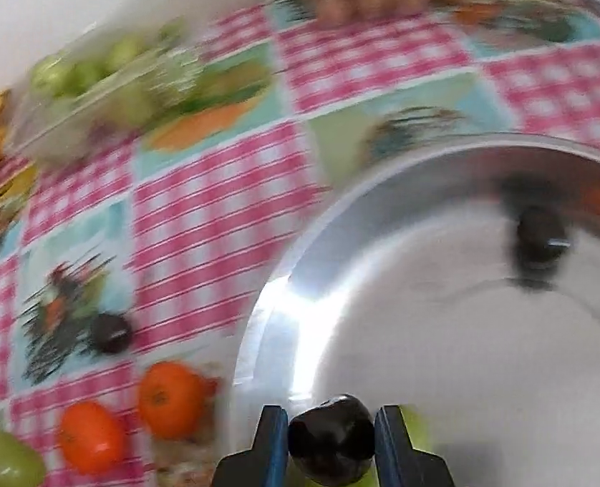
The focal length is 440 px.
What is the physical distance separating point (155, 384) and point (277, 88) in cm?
21.5

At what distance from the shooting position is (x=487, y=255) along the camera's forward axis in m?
0.197

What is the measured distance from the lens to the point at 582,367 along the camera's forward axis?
158 millimetres

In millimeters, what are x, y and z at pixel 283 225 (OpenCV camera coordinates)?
(-9, -10, 243)

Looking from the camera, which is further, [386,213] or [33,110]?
[33,110]

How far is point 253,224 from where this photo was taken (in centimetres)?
25.0

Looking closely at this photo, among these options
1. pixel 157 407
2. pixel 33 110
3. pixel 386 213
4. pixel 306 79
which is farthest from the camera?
pixel 33 110

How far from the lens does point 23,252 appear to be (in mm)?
317

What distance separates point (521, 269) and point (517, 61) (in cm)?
15.5

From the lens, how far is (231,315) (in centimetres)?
22.6

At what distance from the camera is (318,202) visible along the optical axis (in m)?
0.243

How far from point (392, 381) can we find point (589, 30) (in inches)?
11.57

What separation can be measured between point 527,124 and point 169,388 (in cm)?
24.0

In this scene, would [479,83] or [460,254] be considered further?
[479,83]

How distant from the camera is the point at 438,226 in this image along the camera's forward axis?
8.14 inches

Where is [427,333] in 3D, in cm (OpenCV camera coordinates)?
(5.7, 4.0, 18.9)

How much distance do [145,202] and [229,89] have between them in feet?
0.368

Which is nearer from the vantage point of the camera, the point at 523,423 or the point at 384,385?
the point at 523,423

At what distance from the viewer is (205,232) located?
25.8 cm

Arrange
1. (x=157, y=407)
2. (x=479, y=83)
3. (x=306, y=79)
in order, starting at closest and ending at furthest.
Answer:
(x=157, y=407) < (x=479, y=83) < (x=306, y=79)

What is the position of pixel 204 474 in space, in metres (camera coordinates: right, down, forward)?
(-0.048, 0.110, 0.188)

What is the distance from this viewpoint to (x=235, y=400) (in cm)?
16.8

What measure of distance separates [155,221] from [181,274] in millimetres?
50
